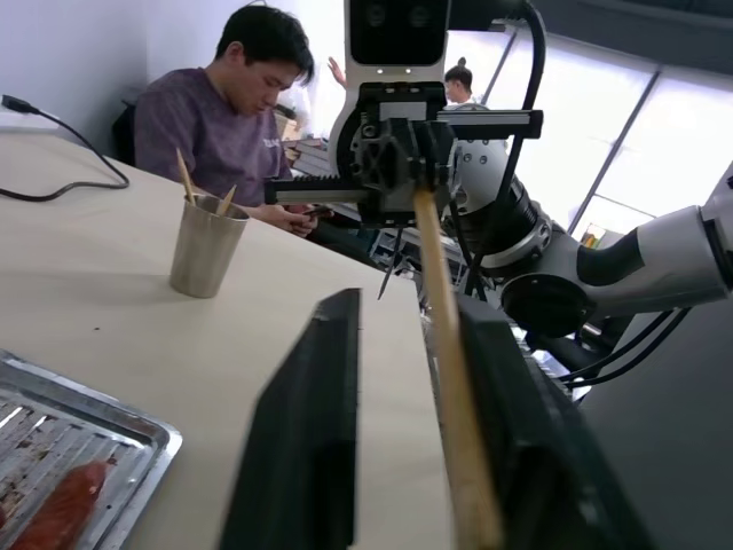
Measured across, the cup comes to 0.051 metres.
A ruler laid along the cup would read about 0.101 metres.
